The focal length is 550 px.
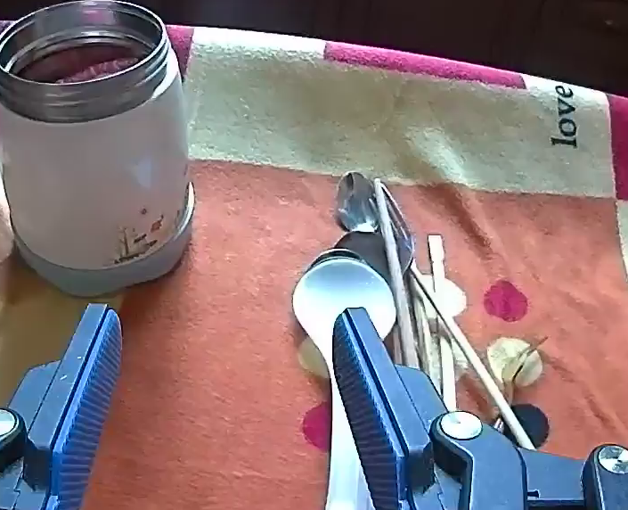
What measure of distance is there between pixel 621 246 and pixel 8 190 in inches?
16.10

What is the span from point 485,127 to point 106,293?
282 millimetres

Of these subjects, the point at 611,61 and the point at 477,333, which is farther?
the point at 611,61

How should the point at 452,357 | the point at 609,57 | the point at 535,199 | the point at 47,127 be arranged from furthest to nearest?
the point at 609,57
the point at 535,199
the point at 452,357
the point at 47,127

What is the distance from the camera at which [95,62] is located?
0.787 ft

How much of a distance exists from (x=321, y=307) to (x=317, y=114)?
0.146 metres

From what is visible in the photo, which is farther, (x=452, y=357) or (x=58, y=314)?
(x=452, y=357)

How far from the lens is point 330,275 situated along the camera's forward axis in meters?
0.300

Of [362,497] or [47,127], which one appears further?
[362,497]

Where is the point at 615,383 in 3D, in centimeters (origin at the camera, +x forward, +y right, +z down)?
(29.5, 18.7, 8.2)

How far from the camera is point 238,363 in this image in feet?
0.891

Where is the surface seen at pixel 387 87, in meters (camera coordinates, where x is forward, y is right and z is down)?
(0.376, 0.055, -0.117)

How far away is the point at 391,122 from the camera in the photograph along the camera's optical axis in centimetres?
37.5

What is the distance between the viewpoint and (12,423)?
0.076 meters

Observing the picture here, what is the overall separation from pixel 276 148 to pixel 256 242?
74 mm

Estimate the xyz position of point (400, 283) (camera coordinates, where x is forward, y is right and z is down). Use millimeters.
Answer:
(296, 47, 16)

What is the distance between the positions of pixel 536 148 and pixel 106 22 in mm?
310

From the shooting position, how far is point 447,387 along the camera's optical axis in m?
0.274

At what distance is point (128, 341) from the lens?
0.875 feet

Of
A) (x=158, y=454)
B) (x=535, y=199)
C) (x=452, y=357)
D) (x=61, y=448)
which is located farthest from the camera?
(x=535, y=199)

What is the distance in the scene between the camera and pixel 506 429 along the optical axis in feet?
0.872

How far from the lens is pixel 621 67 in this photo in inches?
41.78

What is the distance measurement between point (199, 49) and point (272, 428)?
257 mm
